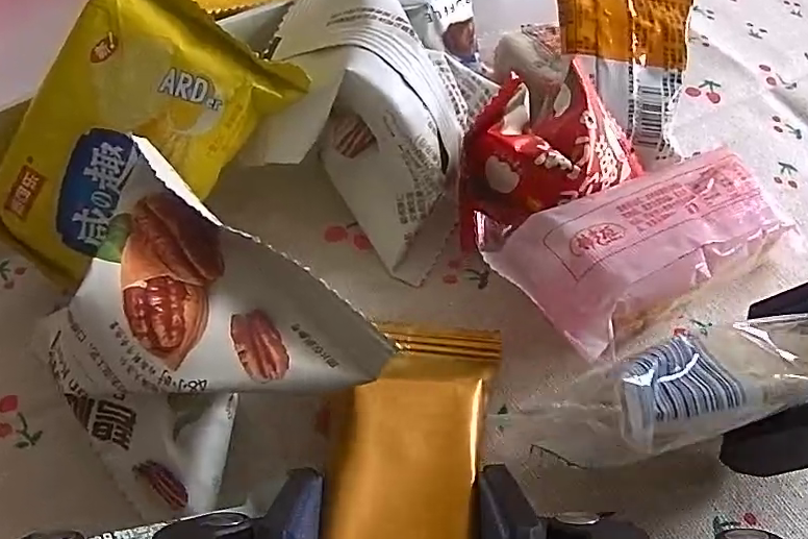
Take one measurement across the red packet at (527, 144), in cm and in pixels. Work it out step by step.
Physical span ≈ 3.5 cm
Endpoints: (503, 87), (553, 206)
Span in pixels = sqrt((553 - 503)^2 + (206 - 87)^2) = 129 px
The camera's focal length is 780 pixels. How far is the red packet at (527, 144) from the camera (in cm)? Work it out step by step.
Distance = focal length * physical span / span in pixels = 780 * 3.5 / 129 = 21.2 cm
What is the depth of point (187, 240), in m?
0.167
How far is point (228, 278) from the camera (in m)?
0.164
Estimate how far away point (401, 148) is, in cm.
20.6
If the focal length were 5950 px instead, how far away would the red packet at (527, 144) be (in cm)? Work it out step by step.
Distance = focal length * physical span / span in pixels = 5950 * 3.5 / 129 = 161.4 cm
